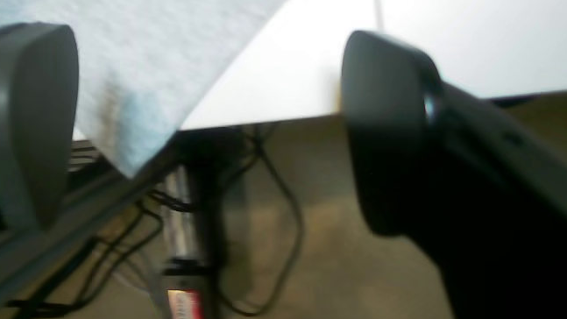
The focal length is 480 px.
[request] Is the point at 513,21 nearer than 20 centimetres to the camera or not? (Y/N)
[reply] Y
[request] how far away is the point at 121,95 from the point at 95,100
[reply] 10 millimetres
